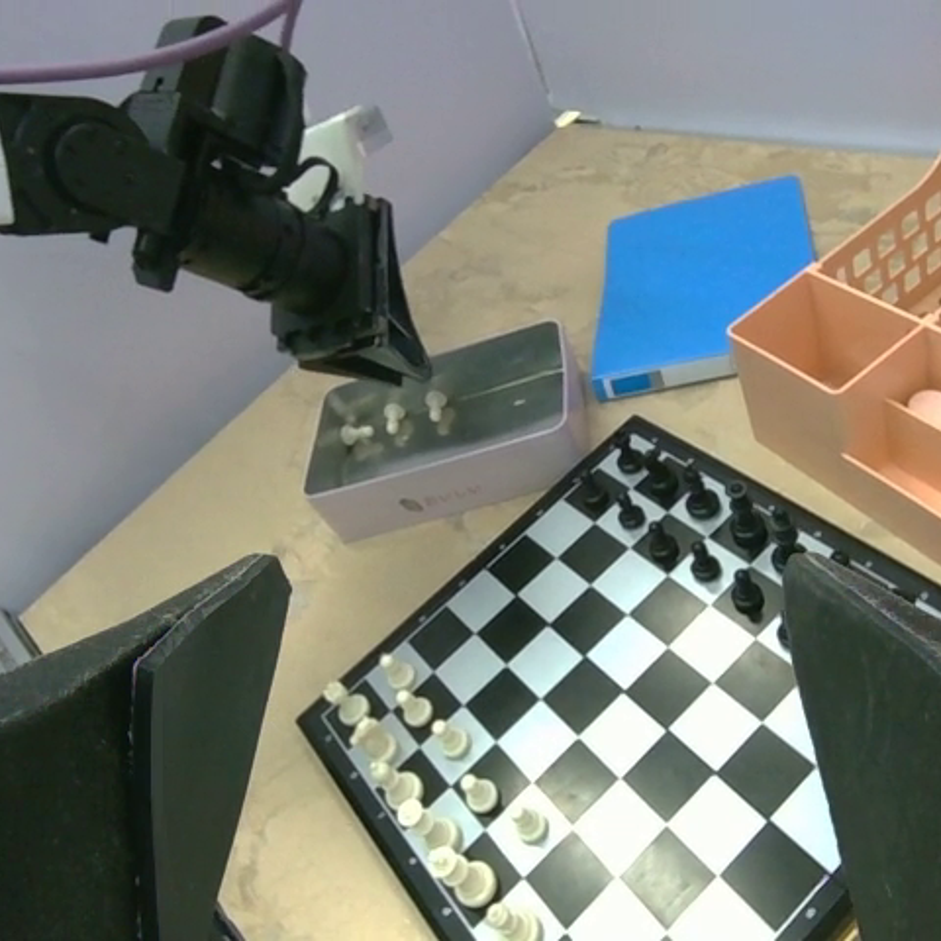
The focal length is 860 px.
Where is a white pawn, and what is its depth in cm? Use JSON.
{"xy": [465, 873], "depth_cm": 38.6}
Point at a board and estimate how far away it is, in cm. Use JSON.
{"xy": [614, 685], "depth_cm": 43.5}
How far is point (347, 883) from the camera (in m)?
0.434
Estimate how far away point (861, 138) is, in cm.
70.5
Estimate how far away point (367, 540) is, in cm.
59.2
